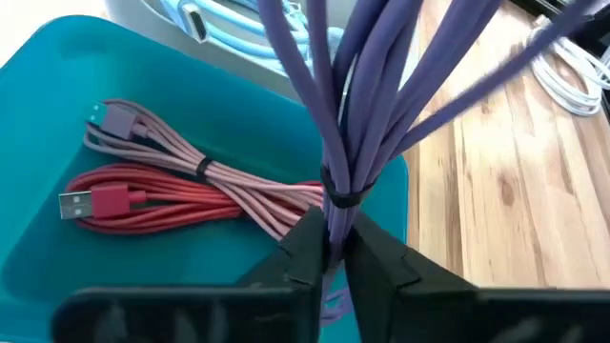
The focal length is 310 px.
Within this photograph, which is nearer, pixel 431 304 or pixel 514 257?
pixel 431 304

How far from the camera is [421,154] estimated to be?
29.6cm

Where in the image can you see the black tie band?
(339,198)

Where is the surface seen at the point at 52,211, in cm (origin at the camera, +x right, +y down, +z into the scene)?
(-13.3, 2.0, 16.0)

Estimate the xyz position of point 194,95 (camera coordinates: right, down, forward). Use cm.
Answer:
(-6.3, -4.4, 17.2)

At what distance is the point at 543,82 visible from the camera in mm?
463

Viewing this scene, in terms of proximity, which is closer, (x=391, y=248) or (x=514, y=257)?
(x=391, y=248)

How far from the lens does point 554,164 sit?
0.383 m

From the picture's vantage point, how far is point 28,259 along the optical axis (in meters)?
0.149

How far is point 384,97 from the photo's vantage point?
0.069 meters

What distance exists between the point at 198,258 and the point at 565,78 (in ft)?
2.058

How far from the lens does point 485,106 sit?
377mm

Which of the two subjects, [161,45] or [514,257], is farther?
[514,257]

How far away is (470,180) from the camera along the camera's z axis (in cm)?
30.8

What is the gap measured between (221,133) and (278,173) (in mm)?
47

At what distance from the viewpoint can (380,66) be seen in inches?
2.55

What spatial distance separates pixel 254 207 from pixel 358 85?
125mm

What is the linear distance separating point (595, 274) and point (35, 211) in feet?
1.573
